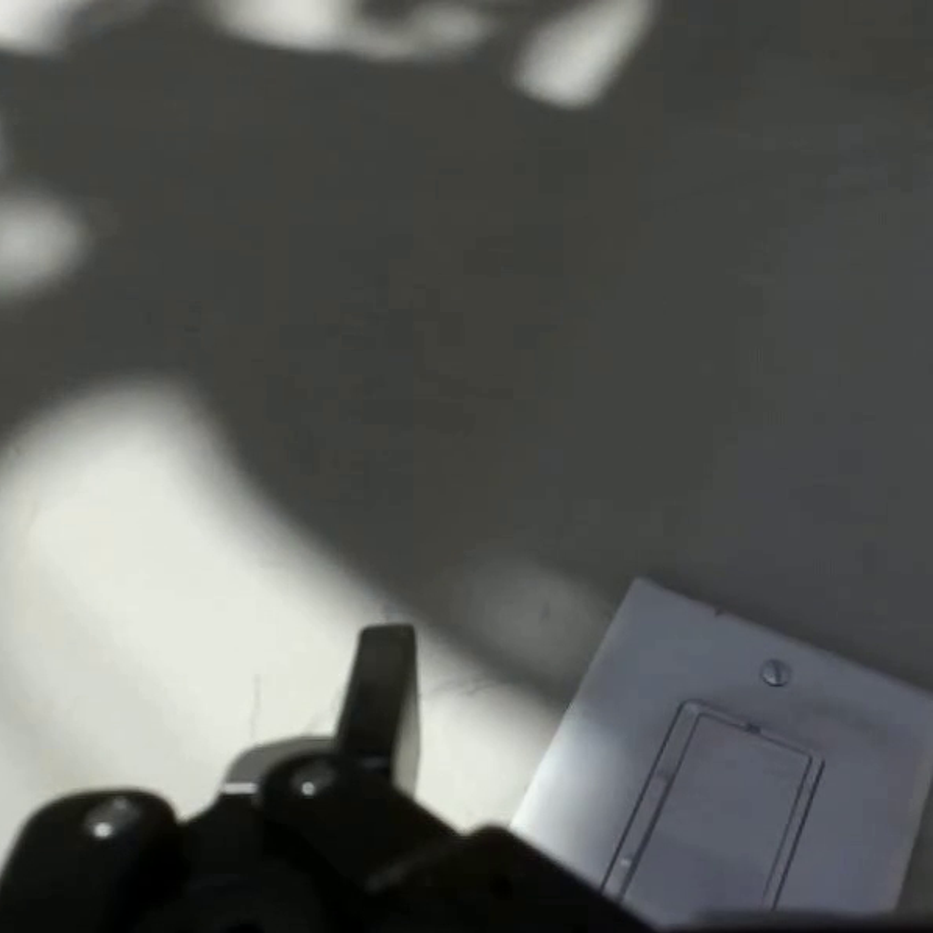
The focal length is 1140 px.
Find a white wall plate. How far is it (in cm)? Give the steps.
Position in the image: (732, 777)
Opposite edges: (565, 718), (909, 854)
Size in pixels = sqrt((909 - 565)**2 + (854 - 718)**2) = 370 px
Actual size ~ 8.0 cm
Depth = focal length * actual size / size in pixels = 1140 * 8.0 / 370 = 24.6 cm
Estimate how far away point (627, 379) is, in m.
0.331
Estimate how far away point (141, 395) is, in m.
0.320
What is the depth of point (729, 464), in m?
0.313
